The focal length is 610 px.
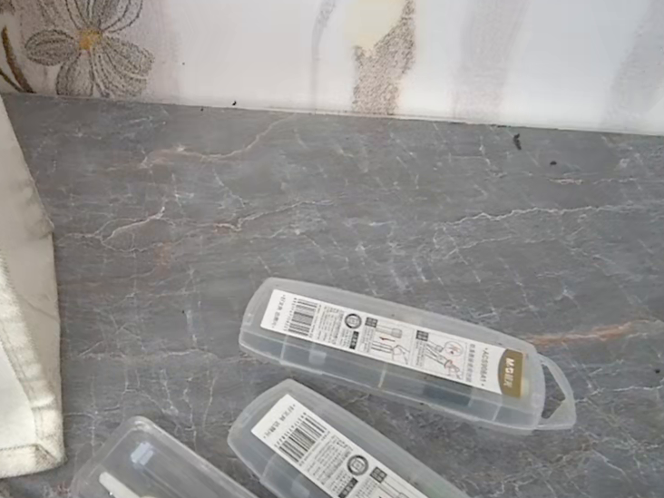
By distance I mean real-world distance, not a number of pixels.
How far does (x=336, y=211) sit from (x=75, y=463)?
0.21 m

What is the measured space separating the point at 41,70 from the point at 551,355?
1.316 ft

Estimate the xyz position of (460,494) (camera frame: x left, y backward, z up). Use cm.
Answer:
(-4.6, -25.1, -8.8)

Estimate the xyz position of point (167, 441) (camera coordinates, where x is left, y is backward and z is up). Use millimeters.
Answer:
(68, -246, -75)

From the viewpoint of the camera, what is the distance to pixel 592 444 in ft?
0.98

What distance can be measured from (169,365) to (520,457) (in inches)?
6.14

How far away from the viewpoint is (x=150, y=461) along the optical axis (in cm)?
24.2

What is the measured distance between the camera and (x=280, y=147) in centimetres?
42.7

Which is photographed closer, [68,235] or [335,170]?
[68,235]

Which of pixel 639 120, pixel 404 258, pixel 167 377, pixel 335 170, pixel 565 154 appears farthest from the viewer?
pixel 639 120

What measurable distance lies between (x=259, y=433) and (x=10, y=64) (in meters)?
0.38

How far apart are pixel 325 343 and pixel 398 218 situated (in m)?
0.12

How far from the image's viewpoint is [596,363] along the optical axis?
332mm

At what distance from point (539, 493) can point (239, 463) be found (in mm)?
120

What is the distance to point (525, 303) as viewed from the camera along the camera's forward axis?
1.162ft

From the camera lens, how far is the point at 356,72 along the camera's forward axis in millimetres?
485

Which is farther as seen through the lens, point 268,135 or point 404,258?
point 268,135

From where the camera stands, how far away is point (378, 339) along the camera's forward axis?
29.6 cm

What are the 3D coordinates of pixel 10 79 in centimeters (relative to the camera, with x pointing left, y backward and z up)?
(26.1, -47.2, 13.4)

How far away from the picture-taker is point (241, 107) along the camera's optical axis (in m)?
0.49

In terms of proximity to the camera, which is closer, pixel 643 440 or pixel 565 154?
pixel 643 440

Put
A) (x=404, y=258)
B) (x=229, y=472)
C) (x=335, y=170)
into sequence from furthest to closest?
(x=335, y=170) > (x=404, y=258) > (x=229, y=472)

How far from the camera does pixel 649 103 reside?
1.653 feet
